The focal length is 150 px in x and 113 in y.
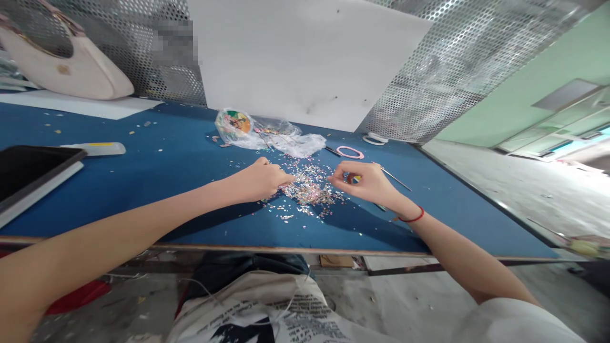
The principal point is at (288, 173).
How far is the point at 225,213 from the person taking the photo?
9.49 inches

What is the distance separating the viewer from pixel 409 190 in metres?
0.400

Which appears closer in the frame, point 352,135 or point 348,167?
point 348,167

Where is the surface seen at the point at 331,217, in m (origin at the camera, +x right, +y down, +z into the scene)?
(0.078, 0.105, 0.273)

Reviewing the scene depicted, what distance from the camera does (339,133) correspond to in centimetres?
63.5

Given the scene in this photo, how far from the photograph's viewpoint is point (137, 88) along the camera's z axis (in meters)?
0.536

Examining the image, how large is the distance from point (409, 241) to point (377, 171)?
17.7cm

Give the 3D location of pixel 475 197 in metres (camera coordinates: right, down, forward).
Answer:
(0.525, 0.090, 0.422)

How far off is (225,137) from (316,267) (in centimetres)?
109.6

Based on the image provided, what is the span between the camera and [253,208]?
25.7 centimetres

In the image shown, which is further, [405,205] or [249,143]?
[249,143]

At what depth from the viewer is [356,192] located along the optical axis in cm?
24.4

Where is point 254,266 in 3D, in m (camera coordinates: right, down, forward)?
(-0.087, 0.326, 0.401)

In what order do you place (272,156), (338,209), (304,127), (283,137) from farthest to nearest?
(304,127) > (283,137) > (272,156) > (338,209)

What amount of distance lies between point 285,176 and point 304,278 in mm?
351

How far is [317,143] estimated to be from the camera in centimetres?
42.1

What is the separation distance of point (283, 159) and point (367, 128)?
51.9 cm

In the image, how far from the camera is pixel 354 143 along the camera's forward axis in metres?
0.572

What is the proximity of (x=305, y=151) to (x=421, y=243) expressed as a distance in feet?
1.135

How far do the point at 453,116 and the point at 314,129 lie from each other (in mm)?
598

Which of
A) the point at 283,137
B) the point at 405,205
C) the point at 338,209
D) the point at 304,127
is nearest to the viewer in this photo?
the point at 405,205

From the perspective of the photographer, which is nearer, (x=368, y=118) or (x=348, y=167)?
(x=348, y=167)

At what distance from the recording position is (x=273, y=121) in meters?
0.562
